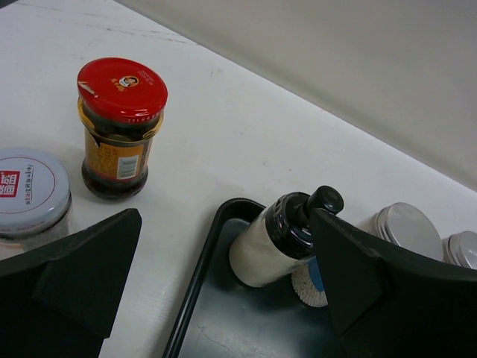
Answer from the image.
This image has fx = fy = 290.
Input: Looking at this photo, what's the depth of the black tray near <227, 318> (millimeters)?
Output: 289 mm
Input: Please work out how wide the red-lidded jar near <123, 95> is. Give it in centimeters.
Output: 5.6 cm
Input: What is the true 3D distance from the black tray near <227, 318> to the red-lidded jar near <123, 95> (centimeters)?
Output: 22.7 cm
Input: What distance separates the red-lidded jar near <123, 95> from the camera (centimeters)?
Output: 21.3 cm
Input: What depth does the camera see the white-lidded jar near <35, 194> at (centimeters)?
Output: 19.1 cm
